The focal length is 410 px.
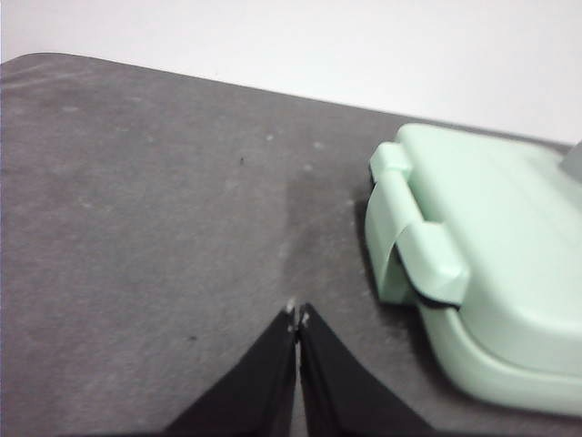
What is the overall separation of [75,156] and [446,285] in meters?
0.355

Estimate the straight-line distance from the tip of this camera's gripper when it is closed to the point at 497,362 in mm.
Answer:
139

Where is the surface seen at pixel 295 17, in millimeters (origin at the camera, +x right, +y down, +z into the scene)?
(-4, -304, 627)

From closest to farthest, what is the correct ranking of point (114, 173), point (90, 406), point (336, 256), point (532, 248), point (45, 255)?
point (90, 406) → point (532, 248) → point (45, 255) → point (336, 256) → point (114, 173)

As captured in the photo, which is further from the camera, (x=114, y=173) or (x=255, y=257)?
(x=114, y=173)

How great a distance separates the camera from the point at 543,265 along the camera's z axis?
0.741ft

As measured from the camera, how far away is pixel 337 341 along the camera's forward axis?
9.6 centimetres

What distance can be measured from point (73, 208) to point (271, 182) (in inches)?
7.21

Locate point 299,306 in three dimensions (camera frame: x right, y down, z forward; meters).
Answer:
(0.001, 0.061, 0.288)

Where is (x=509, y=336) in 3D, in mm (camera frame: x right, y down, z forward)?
(102, 57, 201)

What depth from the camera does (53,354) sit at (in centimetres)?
22.5

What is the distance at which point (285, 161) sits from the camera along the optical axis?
47.8 centimetres

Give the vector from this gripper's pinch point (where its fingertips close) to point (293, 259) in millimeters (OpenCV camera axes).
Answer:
(-5, 3, 208)

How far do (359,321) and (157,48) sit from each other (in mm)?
555

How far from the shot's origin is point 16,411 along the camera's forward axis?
19.6cm

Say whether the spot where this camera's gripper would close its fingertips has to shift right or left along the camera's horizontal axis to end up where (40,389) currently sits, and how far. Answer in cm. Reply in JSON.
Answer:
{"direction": "left", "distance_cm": 13.0}

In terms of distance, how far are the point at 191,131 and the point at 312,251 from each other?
24.6cm

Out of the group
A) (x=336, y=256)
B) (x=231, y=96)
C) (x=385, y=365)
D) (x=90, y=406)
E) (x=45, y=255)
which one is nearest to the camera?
(x=90, y=406)

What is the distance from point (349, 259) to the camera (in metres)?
0.346

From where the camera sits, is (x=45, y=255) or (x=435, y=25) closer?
(x=45, y=255)

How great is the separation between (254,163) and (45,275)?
242 mm

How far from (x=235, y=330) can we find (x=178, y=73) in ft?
1.739

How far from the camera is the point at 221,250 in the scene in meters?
0.323

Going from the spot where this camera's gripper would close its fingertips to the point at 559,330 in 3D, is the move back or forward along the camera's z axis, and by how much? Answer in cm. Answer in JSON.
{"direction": "forward", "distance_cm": 7.0}

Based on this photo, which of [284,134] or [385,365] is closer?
[385,365]

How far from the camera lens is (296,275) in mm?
316

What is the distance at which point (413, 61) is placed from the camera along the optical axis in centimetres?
66.9
